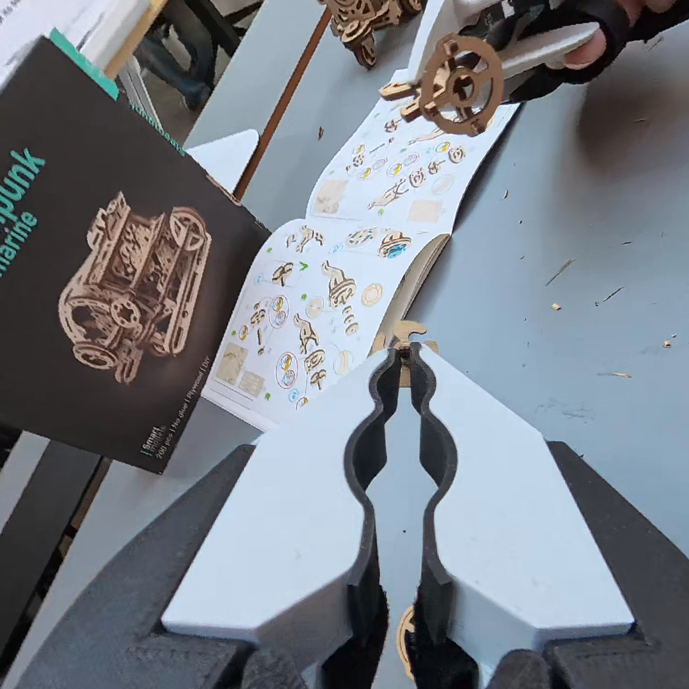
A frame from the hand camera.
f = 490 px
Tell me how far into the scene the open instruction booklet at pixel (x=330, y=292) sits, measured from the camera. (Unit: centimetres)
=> Depth: 30.9cm.
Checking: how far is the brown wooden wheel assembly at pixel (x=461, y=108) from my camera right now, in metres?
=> 0.179m from the camera.
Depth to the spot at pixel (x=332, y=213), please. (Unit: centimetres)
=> That's 37.5cm.
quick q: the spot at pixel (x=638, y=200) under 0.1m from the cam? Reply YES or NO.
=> NO
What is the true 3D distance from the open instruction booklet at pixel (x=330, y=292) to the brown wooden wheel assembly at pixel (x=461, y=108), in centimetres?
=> Looks like 14.8cm.
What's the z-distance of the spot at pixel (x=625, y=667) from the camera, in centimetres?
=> I'd estimate 5.1cm.
